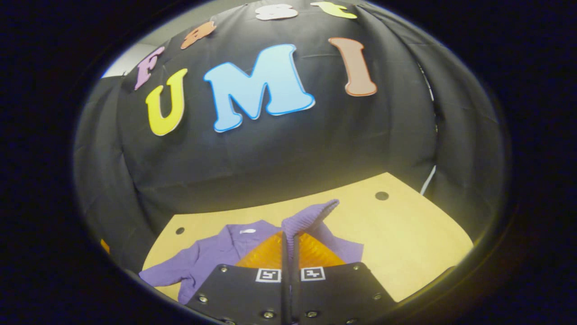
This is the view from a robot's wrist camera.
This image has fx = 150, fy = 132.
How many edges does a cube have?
A cube has twelve edges.
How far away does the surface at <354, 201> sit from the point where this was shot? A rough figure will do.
46 cm
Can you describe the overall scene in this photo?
A fisheye view shows a purple garment lying on a light wooden tabletop, with a gripper at the bottom edge. Behind the table hangs a black cloth backdrop decorated with large colorful letters.
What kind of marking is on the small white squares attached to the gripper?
Black-and-white blocky marker patterns
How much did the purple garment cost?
The photo gives no way to tell its price.
